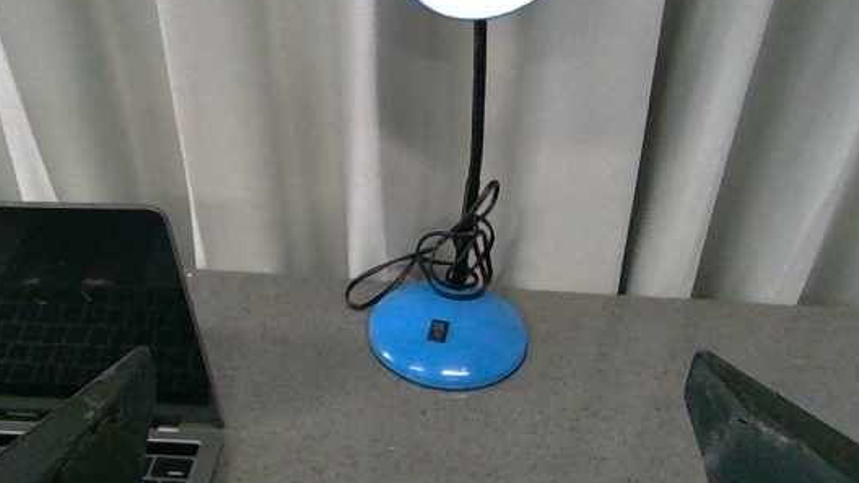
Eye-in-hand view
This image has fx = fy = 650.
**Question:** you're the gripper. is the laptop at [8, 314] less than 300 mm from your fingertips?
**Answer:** No.

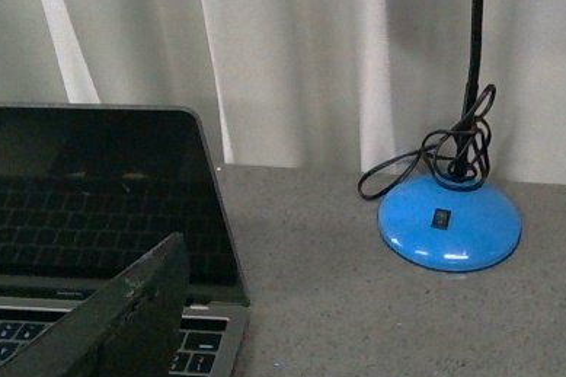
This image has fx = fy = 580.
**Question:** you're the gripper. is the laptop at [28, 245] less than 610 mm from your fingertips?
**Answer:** Yes.

